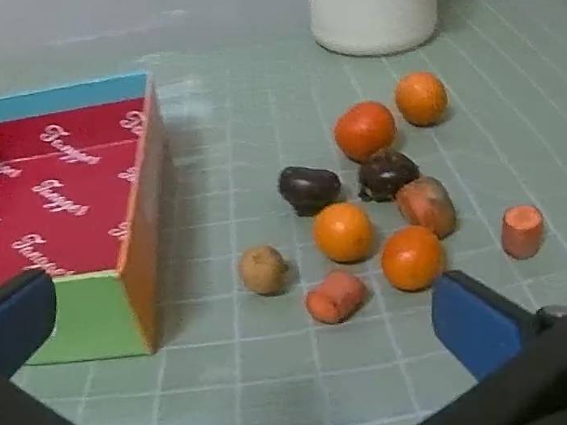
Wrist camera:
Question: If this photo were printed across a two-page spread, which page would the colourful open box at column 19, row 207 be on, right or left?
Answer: left

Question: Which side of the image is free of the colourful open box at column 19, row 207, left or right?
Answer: right

